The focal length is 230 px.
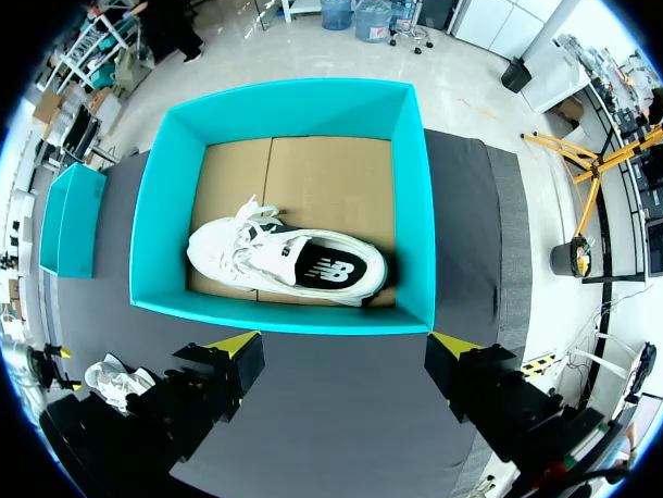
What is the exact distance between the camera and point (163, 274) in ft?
0.926

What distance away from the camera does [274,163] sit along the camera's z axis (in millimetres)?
361

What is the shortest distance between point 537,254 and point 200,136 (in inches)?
68.81

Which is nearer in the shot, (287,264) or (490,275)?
(287,264)

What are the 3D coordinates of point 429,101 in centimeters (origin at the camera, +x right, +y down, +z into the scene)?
(64.8, -100.8, 121.0)

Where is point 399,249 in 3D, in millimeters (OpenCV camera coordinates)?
(97, 1, 318)

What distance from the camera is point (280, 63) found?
1311mm

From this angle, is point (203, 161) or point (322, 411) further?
point (203, 161)

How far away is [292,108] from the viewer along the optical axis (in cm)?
28.7

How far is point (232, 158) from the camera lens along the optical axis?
366 mm

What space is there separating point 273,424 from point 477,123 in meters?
1.854

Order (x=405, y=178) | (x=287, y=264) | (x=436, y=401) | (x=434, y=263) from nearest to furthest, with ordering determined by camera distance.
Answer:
1. (x=434, y=263)
2. (x=287, y=264)
3. (x=405, y=178)
4. (x=436, y=401)

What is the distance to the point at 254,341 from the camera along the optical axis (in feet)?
0.323

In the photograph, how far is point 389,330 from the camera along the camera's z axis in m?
0.196

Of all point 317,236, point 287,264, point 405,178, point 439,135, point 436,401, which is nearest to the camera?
point 287,264

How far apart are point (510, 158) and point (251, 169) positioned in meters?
0.530

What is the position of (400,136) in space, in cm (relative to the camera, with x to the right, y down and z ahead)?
(9.9, -16.6, 29.6)

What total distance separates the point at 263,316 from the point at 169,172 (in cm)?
27.4

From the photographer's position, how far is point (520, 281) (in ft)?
1.071

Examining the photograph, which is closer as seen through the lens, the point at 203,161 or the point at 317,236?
the point at 317,236

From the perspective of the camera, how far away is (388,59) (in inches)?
50.68

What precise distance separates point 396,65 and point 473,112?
678mm

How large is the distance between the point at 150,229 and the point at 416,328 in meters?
0.362
